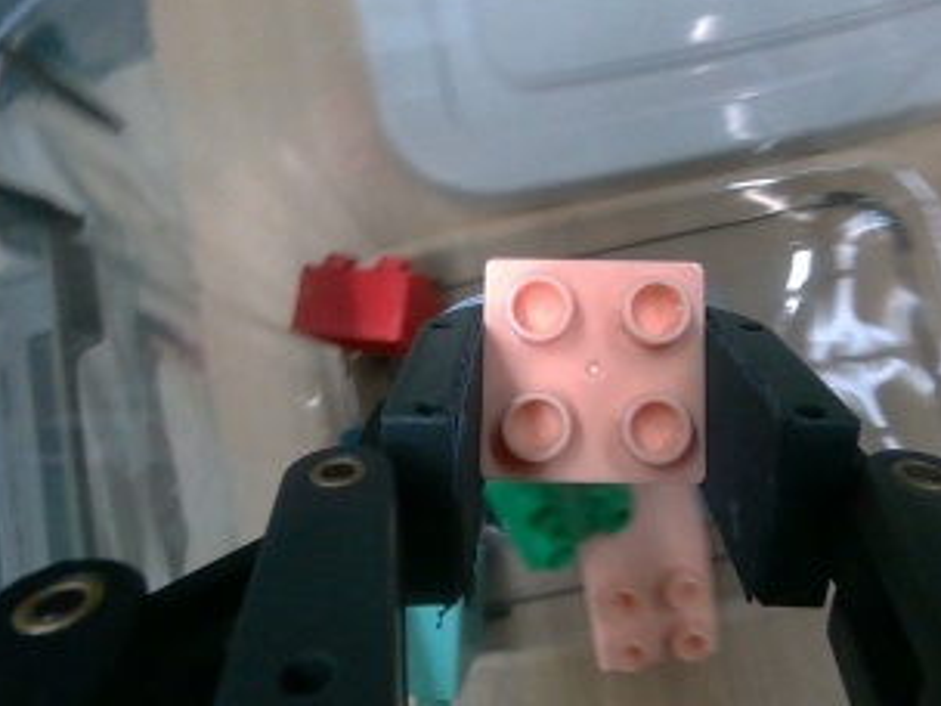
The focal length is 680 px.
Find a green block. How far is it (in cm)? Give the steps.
Location: (558, 524)
Endpoints: (498, 524), (622, 529)
Apparent span = √((622 − 498)² + (529 − 524)²) = 124 px
Physical span ≈ 3.0 cm
Distance = focal length × physical span / apparent span = 680 × 3.0 / 124 = 16.5 cm
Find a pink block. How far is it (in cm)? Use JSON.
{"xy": [595, 370], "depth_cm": 10.5}
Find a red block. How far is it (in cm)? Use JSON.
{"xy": [360, 301], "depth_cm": 17.9}
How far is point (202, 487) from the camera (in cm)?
20.9
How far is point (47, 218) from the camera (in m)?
0.104
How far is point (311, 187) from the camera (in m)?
0.223
